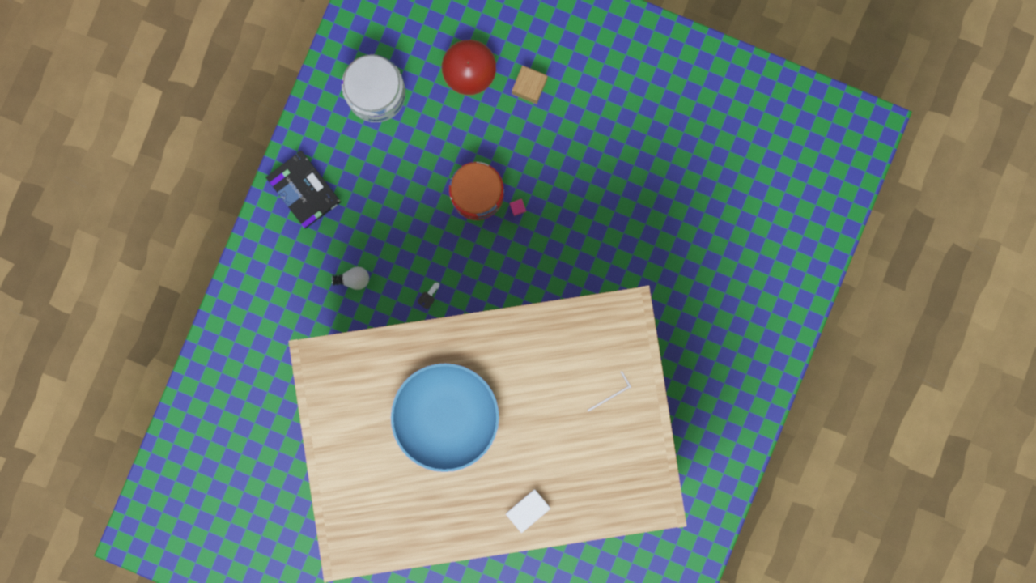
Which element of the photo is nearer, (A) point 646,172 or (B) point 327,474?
(B) point 327,474

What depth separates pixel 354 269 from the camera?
307.4 centimetres

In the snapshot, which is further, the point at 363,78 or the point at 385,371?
the point at 363,78

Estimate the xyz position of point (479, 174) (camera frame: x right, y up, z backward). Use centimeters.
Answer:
(-5.5, 16.6, -301.4)

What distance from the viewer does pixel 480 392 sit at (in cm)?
250.9

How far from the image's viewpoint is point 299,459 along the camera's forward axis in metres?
3.09

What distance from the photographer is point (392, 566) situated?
251.7 cm

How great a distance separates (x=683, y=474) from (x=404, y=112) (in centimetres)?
66.7

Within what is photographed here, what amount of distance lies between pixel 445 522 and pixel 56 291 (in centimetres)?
161.3

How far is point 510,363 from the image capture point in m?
2.53

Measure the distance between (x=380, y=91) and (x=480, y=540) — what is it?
0.77m

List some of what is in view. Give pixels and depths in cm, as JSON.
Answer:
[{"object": "bowl", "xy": [444, 418], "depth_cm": 252.2}, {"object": "jar", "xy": [373, 88], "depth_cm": 300.8}]

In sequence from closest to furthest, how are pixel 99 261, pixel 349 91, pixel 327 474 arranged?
pixel 327 474, pixel 349 91, pixel 99 261

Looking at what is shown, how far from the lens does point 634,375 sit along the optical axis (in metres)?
2.53

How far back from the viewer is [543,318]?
8.306 feet

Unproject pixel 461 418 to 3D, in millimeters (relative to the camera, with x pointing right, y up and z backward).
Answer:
(-67, -150, -2522)

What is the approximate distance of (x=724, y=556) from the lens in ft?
10.11

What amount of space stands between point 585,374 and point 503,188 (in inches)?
22.43
